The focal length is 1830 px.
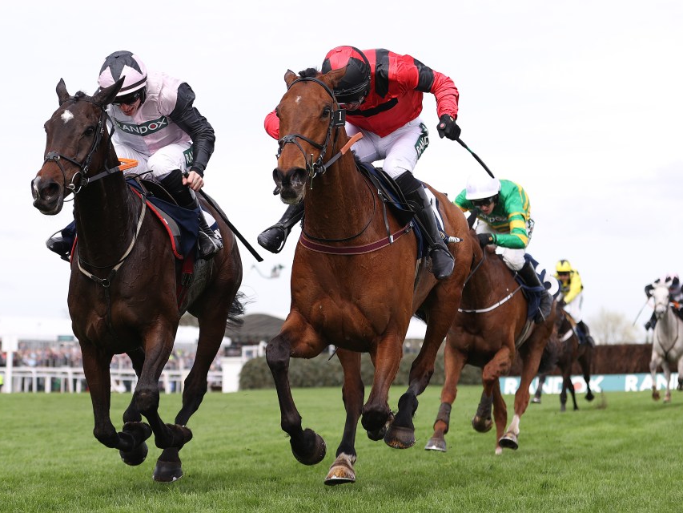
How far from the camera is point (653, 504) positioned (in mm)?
11327

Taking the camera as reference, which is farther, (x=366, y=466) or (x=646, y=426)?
(x=646, y=426)

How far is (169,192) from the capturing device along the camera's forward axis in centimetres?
1377

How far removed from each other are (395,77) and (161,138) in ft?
7.41

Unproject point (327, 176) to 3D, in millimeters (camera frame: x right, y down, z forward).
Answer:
(-88, -489, 11234)

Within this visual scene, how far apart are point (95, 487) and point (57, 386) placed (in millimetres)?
40423

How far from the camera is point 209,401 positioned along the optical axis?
4493 centimetres

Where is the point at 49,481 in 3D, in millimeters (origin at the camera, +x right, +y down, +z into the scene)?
(-2332, 1792, 14602)

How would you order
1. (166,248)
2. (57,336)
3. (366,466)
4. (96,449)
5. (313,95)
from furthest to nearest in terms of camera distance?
(57,336) → (96,449) → (366,466) → (166,248) → (313,95)

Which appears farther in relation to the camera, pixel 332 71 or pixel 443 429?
pixel 443 429

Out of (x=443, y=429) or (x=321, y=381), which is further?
(x=321, y=381)

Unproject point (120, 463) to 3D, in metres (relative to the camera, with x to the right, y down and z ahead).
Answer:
(-2.10, 1.97, 17.43)

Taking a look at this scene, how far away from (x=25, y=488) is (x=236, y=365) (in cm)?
4745

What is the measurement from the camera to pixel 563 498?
39.0 feet

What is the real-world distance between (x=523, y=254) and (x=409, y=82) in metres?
6.19

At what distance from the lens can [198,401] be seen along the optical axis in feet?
48.5

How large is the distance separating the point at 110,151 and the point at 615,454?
25.7 feet

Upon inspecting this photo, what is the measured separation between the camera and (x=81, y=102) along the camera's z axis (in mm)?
11456

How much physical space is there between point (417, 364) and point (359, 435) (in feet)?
32.6

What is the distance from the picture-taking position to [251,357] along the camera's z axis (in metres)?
64.4

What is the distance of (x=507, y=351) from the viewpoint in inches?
706

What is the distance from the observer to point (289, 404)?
11476 millimetres

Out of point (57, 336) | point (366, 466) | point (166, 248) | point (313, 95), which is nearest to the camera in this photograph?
point (313, 95)
